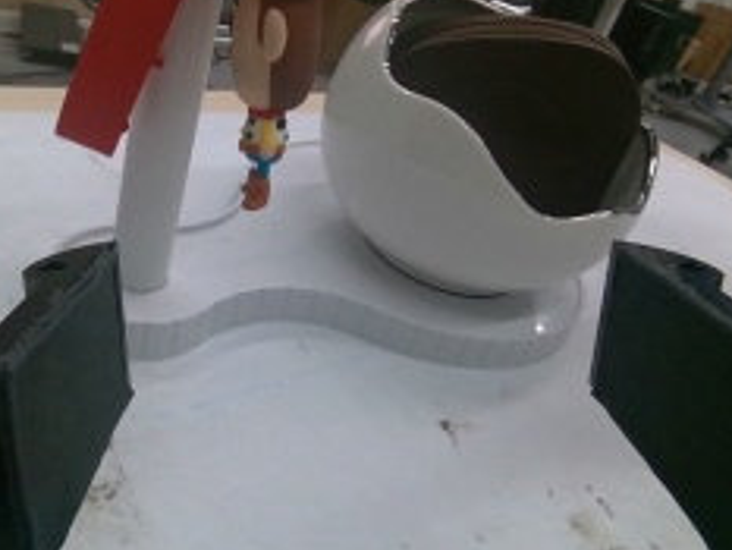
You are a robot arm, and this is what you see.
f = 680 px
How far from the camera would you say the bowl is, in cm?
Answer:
Approximately 22.3 centimetres.
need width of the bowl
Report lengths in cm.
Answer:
Approximately 12.7 centimetres.
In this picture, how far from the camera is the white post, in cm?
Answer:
Approximately 20.6 centimetres.
